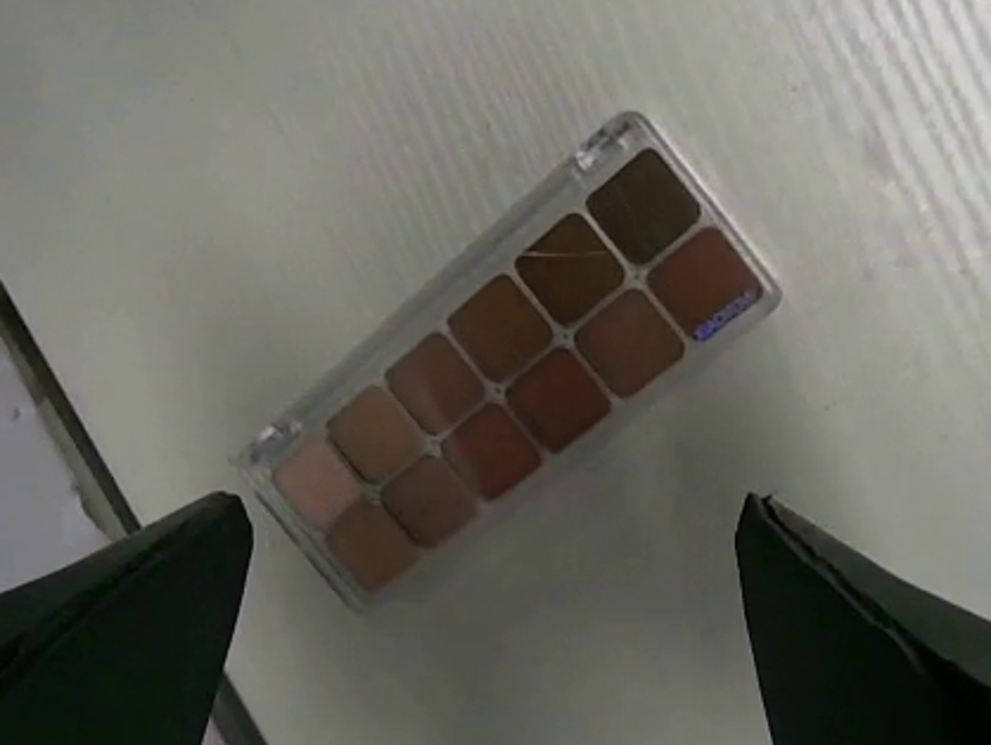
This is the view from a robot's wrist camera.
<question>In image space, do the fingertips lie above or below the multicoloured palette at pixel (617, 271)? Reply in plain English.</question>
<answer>The fingertips appear below the multicoloured palette at pixel (617, 271) in the 2D image.</answer>
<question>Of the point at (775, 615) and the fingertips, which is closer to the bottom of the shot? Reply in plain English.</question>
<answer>The point at (775, 615) is nearer the bottom of the shot than the fingertips.</answer>
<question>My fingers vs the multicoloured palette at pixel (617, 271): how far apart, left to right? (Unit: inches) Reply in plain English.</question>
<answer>With respect to the gripper tips, the lateral displacement of the multicoloured palette is 1 in right.</answer>
